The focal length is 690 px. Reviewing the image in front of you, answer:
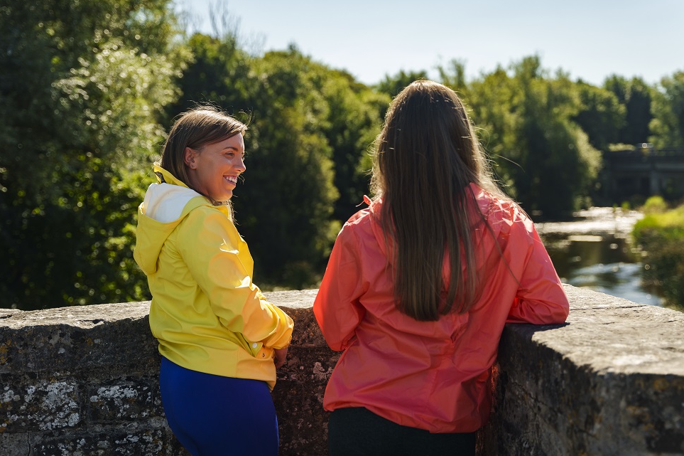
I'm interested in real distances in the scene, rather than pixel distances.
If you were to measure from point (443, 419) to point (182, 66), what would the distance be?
59.1ft

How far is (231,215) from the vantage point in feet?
7.25

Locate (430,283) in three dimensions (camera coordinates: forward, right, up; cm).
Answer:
(181, 23, -15)

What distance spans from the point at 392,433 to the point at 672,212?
32.4 meters

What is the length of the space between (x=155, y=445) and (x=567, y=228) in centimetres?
3720

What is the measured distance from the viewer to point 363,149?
35822 mm

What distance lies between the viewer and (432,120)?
74.9 inches

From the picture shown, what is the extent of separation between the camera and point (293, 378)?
2591 mm

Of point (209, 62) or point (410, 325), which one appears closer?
point (410, 325)

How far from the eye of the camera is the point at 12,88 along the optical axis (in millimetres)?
11000

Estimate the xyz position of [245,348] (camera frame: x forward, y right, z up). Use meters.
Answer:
(2.05, -0.29, -0.36)

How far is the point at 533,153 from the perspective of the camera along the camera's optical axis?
154ft

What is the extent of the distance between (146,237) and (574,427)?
1.27 m

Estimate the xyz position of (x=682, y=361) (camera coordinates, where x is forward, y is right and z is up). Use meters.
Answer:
(1.57, 0.78, -0.30)

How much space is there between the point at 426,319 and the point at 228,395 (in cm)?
61

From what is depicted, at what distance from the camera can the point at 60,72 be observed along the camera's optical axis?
11313 millimetres

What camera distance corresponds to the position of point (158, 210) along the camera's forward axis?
2003 mm

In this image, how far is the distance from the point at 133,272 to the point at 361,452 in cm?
1390

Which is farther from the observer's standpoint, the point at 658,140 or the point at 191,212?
the point at 658,140

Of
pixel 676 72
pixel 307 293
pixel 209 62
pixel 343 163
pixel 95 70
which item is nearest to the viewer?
pixel 307 293

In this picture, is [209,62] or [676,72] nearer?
[209,62]

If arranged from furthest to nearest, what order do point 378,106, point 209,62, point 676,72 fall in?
point 676,72 > point 378,106 > point 209,62

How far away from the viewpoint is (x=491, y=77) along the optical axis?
44.9 m
